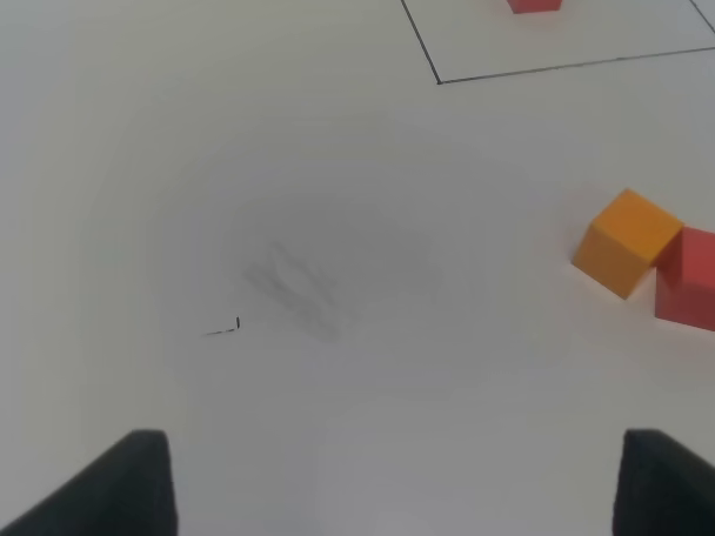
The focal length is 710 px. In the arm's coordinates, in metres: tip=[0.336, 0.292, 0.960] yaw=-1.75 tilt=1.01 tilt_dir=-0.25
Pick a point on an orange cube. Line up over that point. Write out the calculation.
Orange cube: pixel (628, 242)
Going straight down, the gripper lands: below the picture
Gap right in the picture ≈ 0.149 m
Gap up in the picture ≈ 0.186 m
Picture right, in the arm's axes = (cos(yaw), sin(yaw)) = (cos(-1.75), sin(-1.75)) = (-0.178, -0.984)
Picture up, in the arm's axes = (-sin(yaw), cos(yaw)) = (0.984, -0.178)
Move = gap right × picture right + gap up × picture up = 0.149 × (-0.178, -0.984) + 0.186 × (0.984, -0.178) = (0.157, -0.180) m
Goal = tip + move = (0.336, 0.292) + (0.157, -0.180) = (0.493, 0.112) m
Length of the move = √(0.157² + (-0.180)²) = 0.239 m
Already lined up (within 0.02 m)? 0.239 ≥ 0.02, so no
